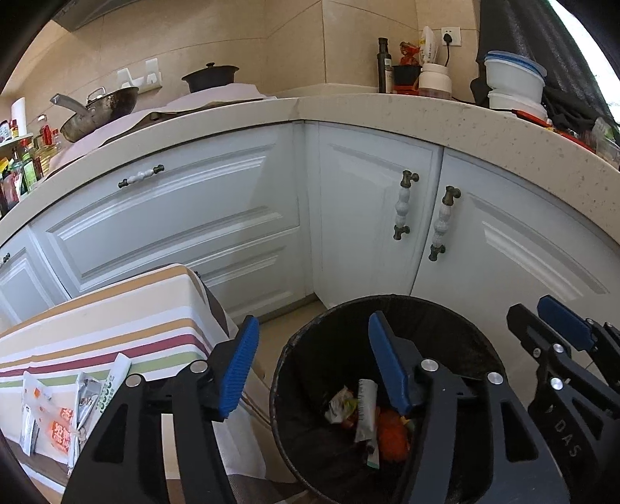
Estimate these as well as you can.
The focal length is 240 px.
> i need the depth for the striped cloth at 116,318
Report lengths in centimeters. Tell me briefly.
The camera is 19.4 cm from the striped cloth at 116,318.
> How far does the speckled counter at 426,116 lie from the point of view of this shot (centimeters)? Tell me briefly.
It's roughly 23.7 cm from the lens.
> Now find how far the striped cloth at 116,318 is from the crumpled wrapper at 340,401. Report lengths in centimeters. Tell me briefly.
Straight line: 33.4 cm.
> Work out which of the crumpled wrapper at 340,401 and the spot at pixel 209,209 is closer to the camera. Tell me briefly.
That's the crumpled wrapper at 340,401.
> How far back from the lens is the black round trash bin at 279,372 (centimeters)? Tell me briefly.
Around 22.2 cm.
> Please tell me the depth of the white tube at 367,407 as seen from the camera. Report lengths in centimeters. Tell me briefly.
30.5 cm.
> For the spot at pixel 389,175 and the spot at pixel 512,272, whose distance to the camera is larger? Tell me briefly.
Probably the spot at pixel 389,175.
